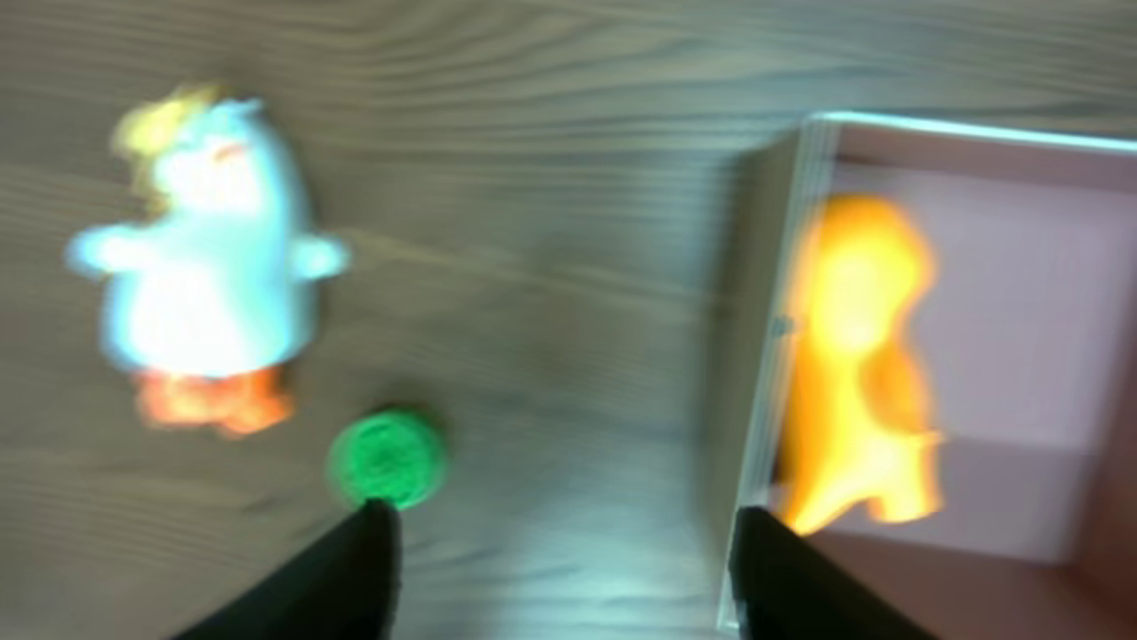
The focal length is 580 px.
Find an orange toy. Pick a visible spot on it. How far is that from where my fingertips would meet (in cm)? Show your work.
Where the fingertips would meet: pixel (565, 526), depth ≈ 9.5 cm
Orange toy: pixel (858, 438), depth ≈ 23.5 cm
Ahead = object depth − fingertip depth = 23.5 − 9.5 = 14.0 cm
Right of the fingertips ≈ 11.9 cm
Down from the fingertips ≈ 1.4 cm
Straight-line distance = √(ahead² + right² + down²) = √(14.0² + 11.9² + 1.4²) = 18.4 cm
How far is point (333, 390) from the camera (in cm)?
31.7
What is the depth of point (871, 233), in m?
0.223
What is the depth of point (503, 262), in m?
0.299
